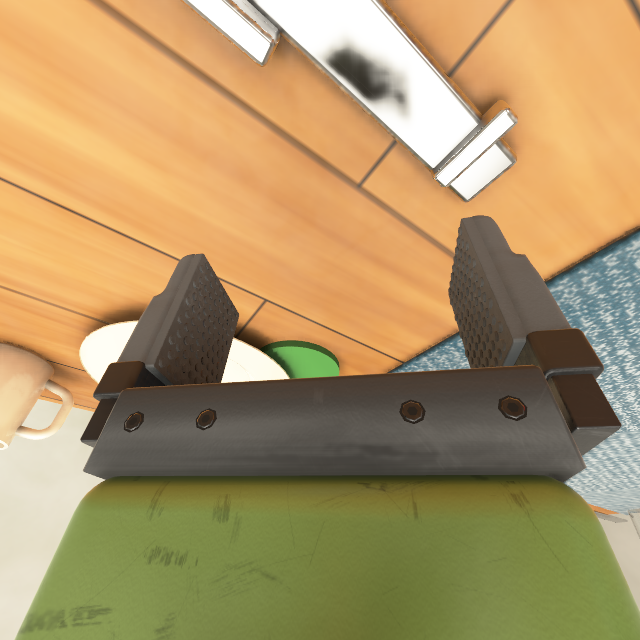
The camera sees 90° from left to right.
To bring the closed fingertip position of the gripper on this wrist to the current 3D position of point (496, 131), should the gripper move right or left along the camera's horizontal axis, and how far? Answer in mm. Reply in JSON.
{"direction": "right", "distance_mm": 83}

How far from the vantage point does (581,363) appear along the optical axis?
0.07 m

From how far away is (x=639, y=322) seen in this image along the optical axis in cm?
27.6

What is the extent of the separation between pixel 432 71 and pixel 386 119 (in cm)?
2.7

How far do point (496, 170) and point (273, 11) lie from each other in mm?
136

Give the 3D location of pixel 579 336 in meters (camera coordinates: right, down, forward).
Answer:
(0.057, 0.004, 0.070)

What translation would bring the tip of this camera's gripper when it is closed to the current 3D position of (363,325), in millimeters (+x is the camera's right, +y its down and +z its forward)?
(38, 24, 178)

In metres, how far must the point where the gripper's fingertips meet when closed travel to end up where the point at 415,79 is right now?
0.10

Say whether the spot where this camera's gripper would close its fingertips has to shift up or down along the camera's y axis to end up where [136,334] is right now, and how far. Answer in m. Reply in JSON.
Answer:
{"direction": "down", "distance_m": 0.023}

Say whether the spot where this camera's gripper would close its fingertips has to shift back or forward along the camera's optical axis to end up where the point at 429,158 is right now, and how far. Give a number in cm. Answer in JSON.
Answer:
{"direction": "forward", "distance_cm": 4.6}

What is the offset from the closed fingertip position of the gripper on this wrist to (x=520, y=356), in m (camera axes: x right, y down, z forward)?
(0.045, 0.028, -0.052)

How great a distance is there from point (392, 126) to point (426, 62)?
1.12 inches

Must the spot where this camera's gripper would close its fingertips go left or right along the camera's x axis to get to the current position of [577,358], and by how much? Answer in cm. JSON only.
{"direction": "right", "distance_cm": 5.0}

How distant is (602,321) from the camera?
277mm

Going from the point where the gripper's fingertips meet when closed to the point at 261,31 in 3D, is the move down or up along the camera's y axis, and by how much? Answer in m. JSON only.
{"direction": "up", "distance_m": 0.095}

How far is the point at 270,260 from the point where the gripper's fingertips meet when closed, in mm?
131

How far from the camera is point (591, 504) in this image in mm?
832

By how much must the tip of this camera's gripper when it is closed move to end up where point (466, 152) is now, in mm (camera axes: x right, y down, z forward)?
(72, -69, 35)

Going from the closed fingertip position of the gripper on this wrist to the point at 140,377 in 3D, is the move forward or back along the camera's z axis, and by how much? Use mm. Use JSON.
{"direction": "back", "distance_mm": 41}

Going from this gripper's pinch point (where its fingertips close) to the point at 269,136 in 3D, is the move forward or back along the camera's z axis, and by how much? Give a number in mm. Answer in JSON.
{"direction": "forward", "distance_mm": 50}
